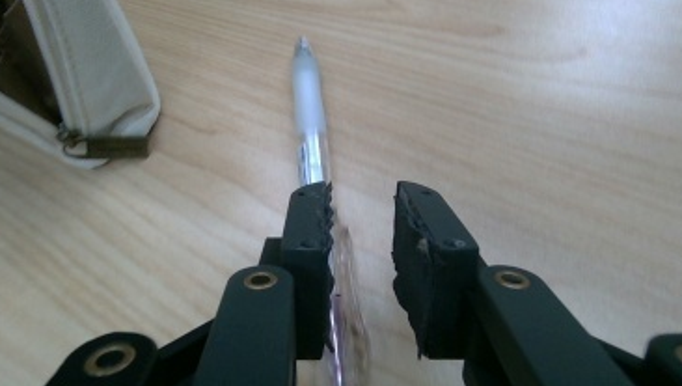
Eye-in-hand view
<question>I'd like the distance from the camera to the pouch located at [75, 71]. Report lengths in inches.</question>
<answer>about 5.0 inches</answer>
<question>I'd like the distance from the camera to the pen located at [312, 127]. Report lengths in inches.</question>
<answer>about 6.1 inches</answer>
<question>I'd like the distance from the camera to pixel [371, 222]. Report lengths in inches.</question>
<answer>about 5.5 inches</answer>
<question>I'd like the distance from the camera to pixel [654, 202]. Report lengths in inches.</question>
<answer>about 5.2 inches</answer>
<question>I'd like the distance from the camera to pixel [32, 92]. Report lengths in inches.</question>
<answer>about 5.3 inches</answer>
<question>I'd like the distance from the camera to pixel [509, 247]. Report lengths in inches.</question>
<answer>about 5.1 inches</answer>
